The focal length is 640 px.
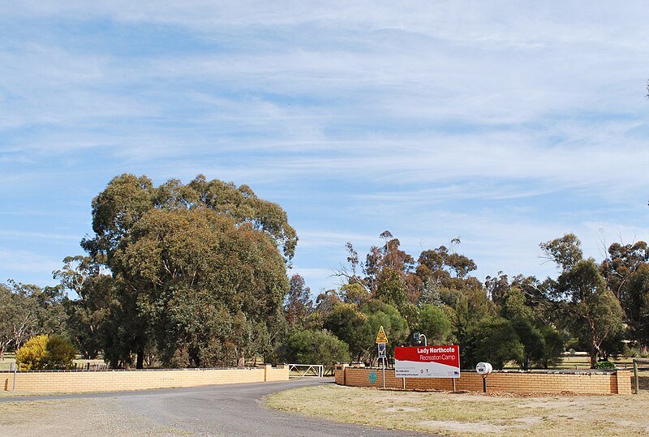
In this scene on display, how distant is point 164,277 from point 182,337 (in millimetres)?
4189

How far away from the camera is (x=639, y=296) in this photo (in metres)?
51.4

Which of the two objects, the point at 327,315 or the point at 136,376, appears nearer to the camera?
the point at 136,376

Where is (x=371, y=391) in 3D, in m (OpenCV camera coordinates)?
(2.04, 7.57, 28.20)

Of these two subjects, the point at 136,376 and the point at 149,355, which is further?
the point at 149,355

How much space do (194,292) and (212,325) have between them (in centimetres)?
242

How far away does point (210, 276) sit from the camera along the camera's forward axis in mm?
41281

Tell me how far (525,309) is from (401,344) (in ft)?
46.0

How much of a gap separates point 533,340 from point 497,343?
179 inches

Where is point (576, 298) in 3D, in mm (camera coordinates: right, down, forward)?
(22683, 7232, 57938)

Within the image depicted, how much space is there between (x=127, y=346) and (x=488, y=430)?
125ft

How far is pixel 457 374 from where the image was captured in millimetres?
26734

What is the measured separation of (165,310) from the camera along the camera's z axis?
40031 millimetres

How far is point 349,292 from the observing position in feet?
212

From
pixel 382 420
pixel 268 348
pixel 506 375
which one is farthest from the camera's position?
pixel 268 348

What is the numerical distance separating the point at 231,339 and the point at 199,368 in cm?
723

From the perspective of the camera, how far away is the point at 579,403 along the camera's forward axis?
20.3m

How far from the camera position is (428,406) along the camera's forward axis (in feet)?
68.0

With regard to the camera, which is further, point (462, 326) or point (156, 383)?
point (462, 326)

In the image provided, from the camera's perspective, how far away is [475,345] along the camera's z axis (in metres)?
49.0

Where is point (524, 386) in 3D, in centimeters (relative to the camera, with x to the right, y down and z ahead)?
(762, 640, 2452)

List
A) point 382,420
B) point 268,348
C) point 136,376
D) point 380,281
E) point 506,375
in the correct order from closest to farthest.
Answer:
point 382,420, point 506,375, point 136,376, point 268,348, point 380,281

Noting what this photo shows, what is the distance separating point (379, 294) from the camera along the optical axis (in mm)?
62812
